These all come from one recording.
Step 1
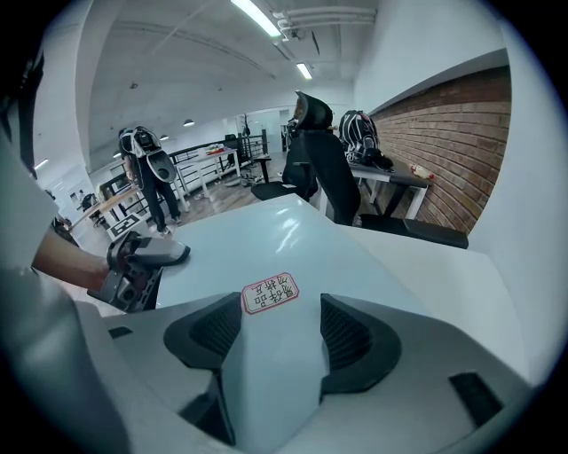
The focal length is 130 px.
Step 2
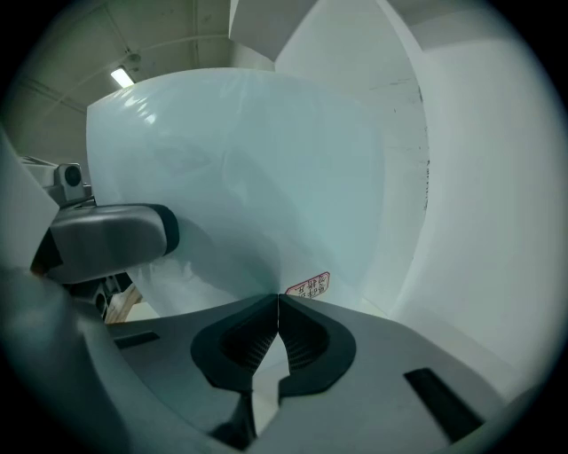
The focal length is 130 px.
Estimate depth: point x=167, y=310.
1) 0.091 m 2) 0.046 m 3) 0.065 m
1)
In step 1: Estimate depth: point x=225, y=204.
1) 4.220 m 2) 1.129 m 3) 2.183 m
3)
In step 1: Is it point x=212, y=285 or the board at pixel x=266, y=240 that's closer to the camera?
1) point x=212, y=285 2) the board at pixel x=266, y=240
1)
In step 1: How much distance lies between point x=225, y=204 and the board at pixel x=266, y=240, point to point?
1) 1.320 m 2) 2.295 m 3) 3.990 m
2)
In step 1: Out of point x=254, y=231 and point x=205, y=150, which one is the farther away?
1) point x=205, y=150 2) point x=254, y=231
1)
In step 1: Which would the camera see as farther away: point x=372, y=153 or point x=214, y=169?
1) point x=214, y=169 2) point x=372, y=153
1)
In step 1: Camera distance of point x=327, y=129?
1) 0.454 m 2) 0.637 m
2)
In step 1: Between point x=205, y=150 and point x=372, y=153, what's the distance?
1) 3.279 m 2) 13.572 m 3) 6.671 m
1)
